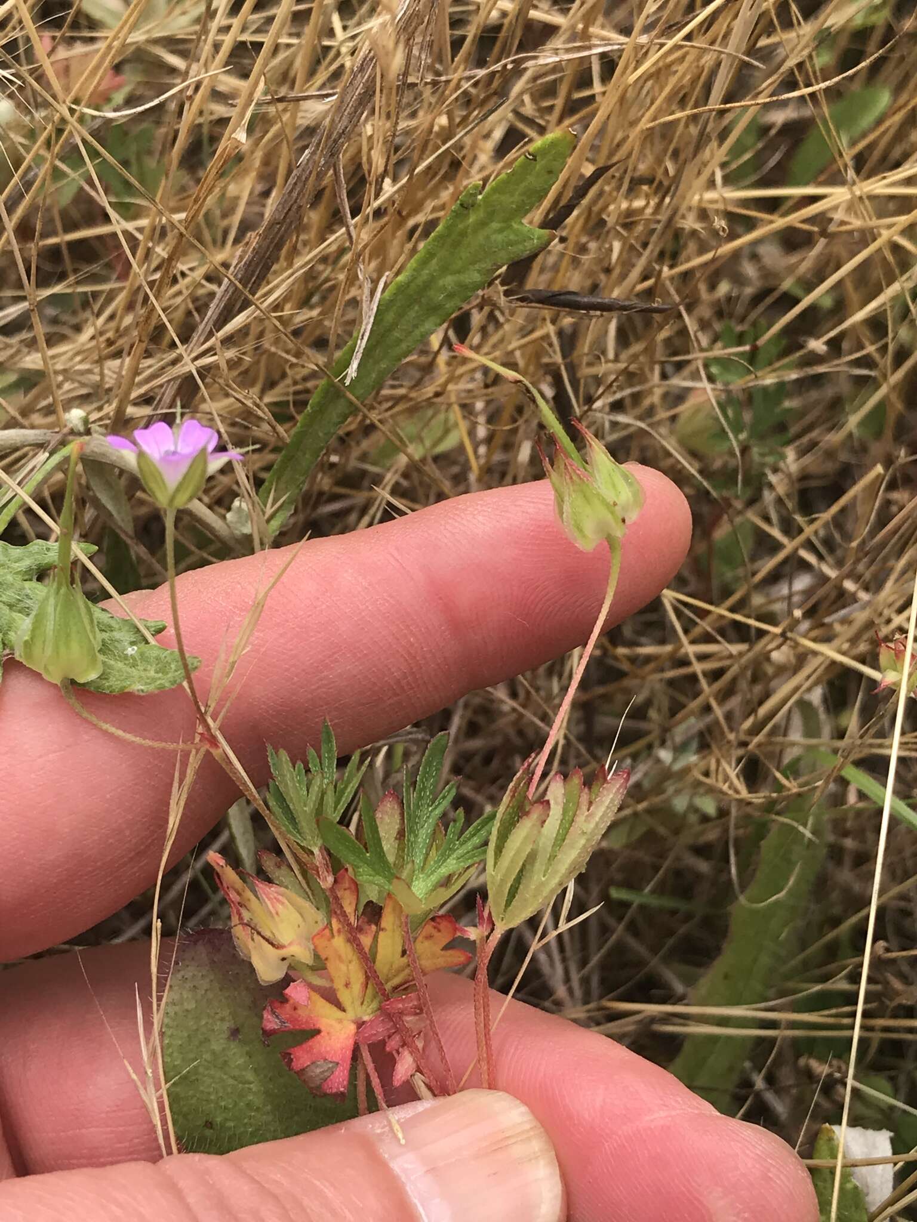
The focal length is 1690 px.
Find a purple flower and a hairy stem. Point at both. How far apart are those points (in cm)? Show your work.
Purple flower: at (175, 460), depth ≈ 16.0 cm
Hairy stem: at (582, 664), depth ≈ 17.2 cm
Difference across the image ≈ 4.4 cm
Depth difference = 17.2 - 16.0 = 1.2 cm
Total distance = sqrt(difference across the image^2 + depth difference^2) = sqrt(4.4^2 + 1.2^2) = 4.6 cm
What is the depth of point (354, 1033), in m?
0.180
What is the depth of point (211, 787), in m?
0.204
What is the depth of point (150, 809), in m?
0.199
